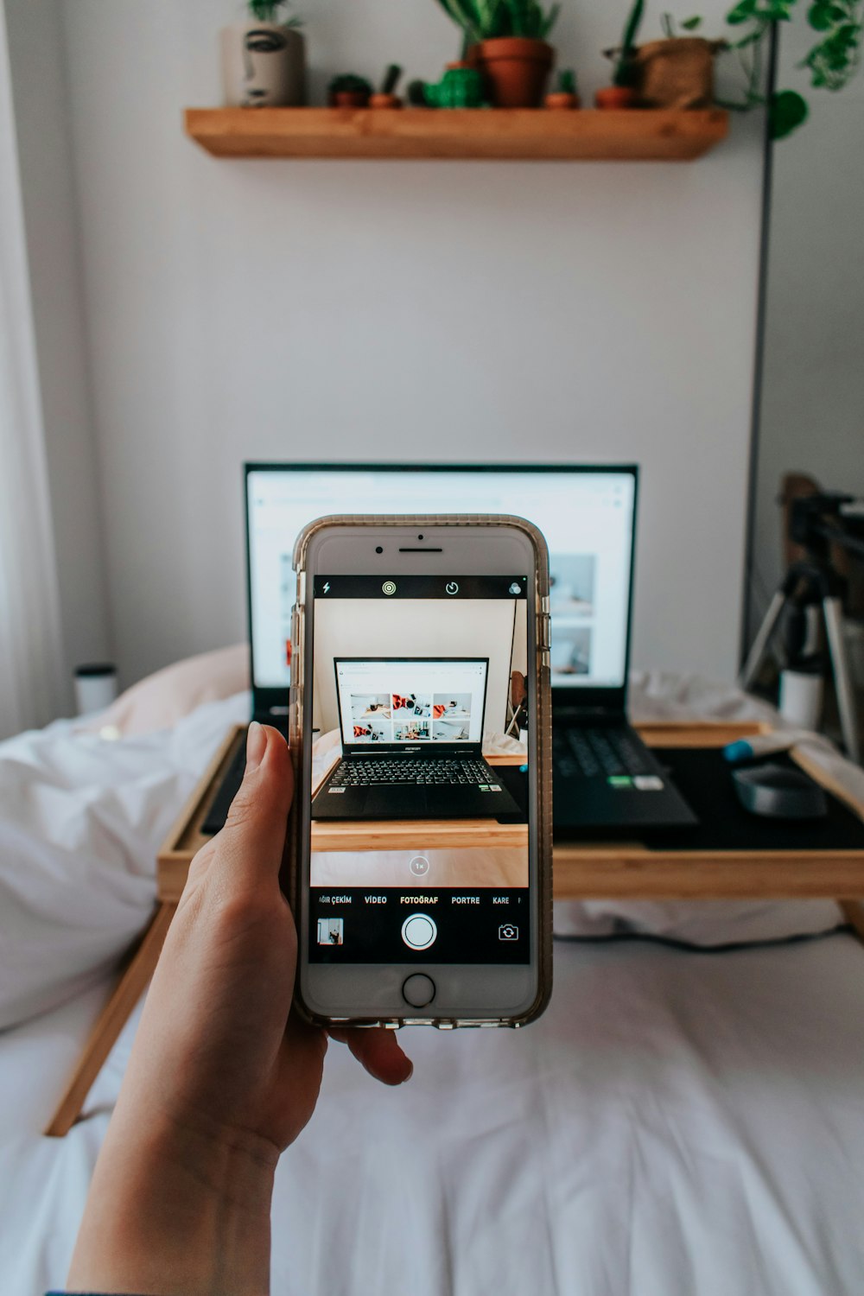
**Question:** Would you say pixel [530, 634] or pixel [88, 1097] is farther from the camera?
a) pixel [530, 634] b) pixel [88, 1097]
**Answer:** b

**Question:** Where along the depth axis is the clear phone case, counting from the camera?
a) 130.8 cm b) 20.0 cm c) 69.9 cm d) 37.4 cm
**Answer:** d

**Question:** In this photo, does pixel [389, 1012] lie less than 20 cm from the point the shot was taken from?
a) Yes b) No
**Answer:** b

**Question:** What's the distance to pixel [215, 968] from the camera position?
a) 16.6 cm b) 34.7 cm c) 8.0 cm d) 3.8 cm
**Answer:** b

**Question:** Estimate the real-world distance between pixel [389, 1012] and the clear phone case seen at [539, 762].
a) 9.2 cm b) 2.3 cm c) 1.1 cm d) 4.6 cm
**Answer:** a

